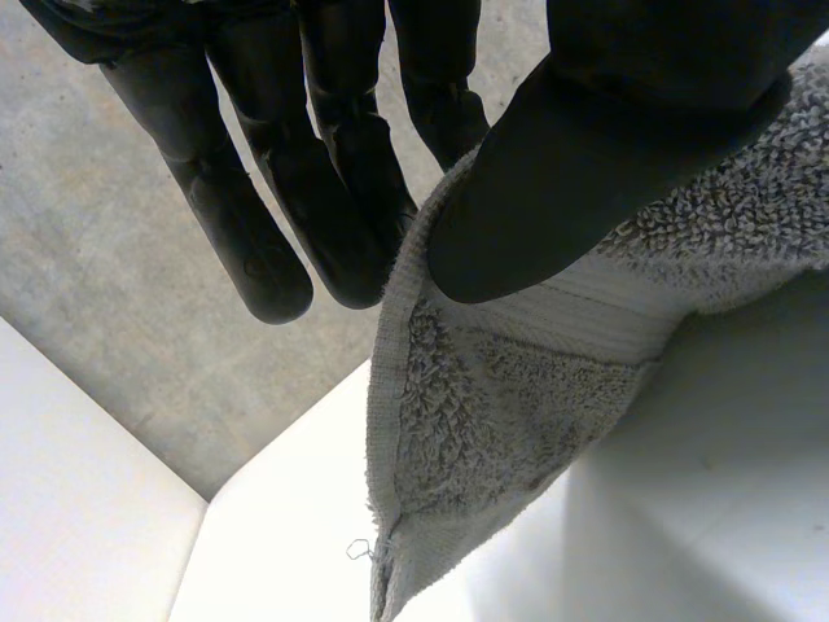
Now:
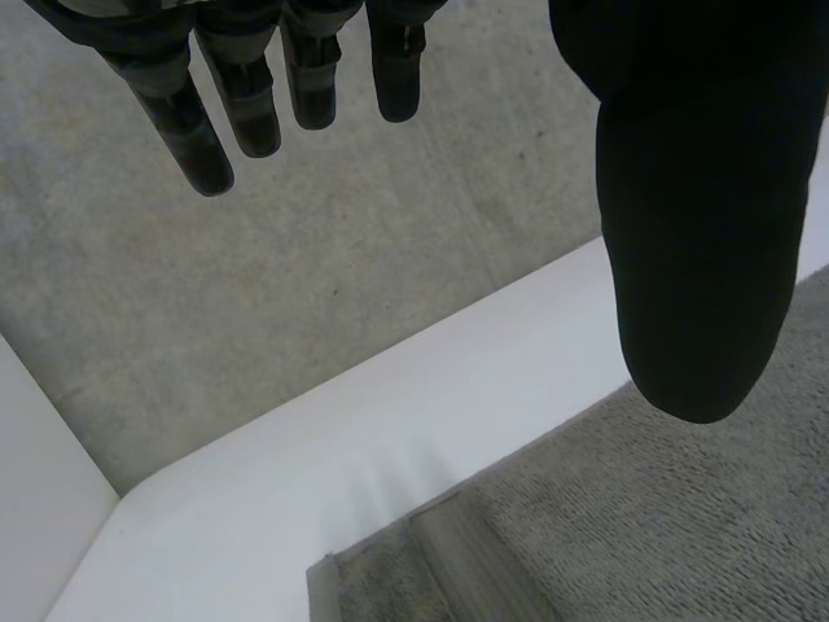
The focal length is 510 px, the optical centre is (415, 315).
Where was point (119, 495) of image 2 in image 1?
[207, 501]
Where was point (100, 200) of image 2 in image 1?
[124, 242]
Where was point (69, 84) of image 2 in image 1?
[72, 144]
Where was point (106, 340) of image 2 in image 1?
[161, 366]
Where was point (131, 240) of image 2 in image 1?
[160, 272]
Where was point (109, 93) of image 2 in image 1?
[108, 143]
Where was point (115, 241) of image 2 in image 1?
[147, 276]
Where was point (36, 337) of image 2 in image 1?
[102, 377]
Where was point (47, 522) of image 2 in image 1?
[152, 532]
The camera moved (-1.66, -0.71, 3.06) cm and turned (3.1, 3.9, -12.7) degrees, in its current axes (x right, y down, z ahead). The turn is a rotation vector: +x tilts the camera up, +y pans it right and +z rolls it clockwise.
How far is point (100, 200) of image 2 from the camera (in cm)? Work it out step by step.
Same point in image 1: (124, 242)
Lens distortion: small
With the camera's turn undone = (124, 242) rotated by (-3.1, -3.9, 12.7) degrees = (101, 199)
Disparity in x = 101 - 100 = 1 px, too small to triangulate
Estimated depth ~ 58.0 cm
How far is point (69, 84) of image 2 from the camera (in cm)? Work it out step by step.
Same point in image 1: (72, 144)
Lens distortion: small
With the camera's turn undone = (72, 144) rotated by (-3.1, -3.9, 12.7) degrees = (73, 90)
Disparity in y = 90 - 84 = 6 px, too small to triangulate
Estimated depth ~ 55.5 cm
